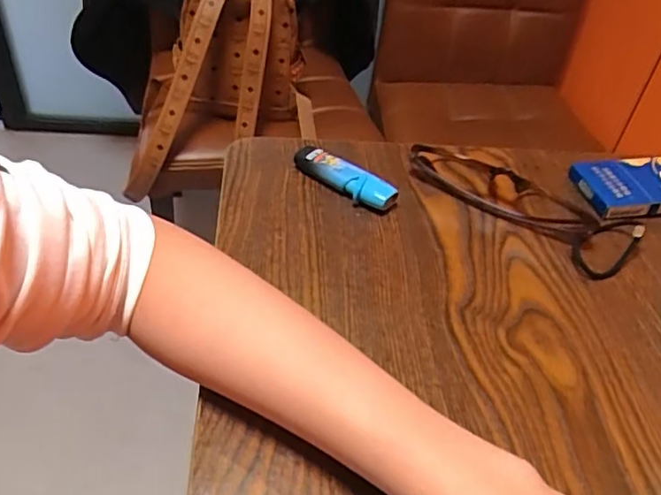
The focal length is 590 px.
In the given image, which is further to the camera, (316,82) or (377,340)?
(316,82)

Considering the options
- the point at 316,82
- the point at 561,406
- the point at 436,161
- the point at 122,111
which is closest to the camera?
the point at 561,406

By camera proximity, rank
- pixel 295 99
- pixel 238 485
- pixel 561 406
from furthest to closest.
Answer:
1. pixel 295 99
2. pixel 561 406
3. pixel 238 485

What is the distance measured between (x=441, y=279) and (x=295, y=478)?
16.0 cm

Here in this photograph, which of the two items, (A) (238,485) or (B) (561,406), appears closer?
(A) (238,485)

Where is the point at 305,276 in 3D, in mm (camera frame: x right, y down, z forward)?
(-15, 18, 363)

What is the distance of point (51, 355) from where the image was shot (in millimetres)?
1121

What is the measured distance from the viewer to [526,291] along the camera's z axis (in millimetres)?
372

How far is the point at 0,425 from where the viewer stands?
1.106m

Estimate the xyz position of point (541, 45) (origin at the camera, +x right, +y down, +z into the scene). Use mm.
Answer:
(456, -436, 1279)

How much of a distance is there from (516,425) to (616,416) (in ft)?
0.180

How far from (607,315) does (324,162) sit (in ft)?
0.709

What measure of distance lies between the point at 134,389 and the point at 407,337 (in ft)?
3.057

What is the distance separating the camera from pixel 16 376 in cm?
111.9

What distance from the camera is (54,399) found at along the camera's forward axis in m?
1.124

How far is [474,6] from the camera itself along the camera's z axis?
3.994 ft

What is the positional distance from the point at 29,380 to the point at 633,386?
1.101 metres

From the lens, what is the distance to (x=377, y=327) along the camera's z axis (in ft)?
1.113

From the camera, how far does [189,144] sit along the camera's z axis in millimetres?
1011

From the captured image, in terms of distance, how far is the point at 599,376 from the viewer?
1.076ft

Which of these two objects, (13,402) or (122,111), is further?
(122,111)

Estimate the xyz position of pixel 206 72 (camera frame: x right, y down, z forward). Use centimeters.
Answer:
(-21.4, -30.1, 101.4)

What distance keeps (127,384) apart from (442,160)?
0.889 metres
